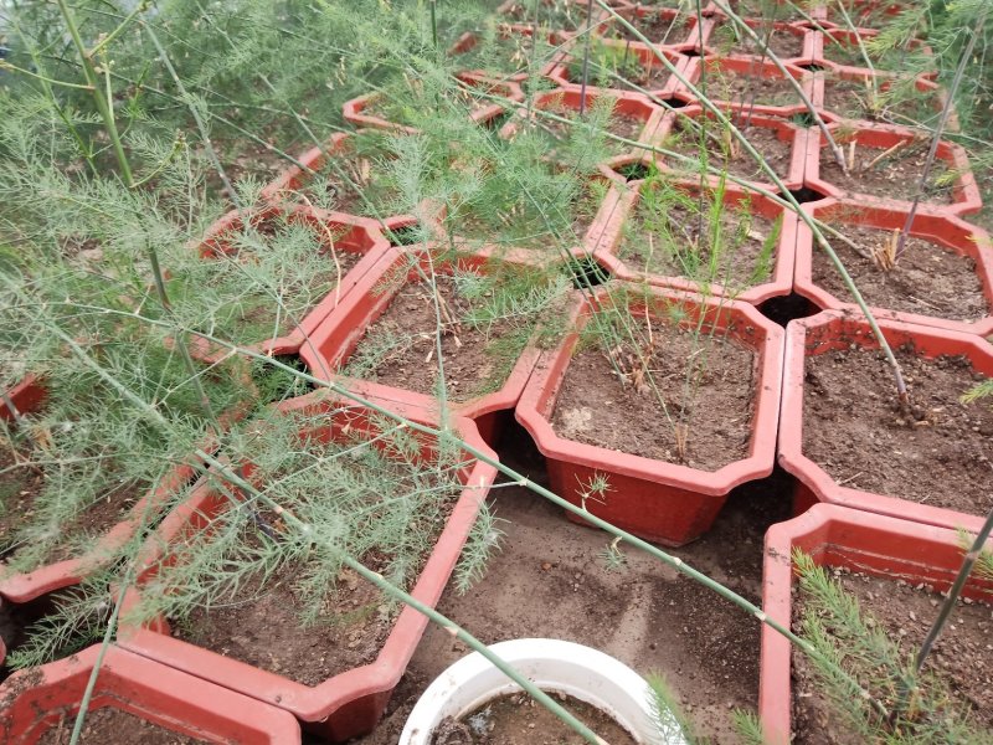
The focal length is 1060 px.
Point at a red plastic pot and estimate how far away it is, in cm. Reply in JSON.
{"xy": [653, 479], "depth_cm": 144.3}
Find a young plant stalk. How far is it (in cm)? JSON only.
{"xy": [940, 130], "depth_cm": 159.8}
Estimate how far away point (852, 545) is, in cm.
137.6
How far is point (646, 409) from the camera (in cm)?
159.3
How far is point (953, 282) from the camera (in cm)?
176.2
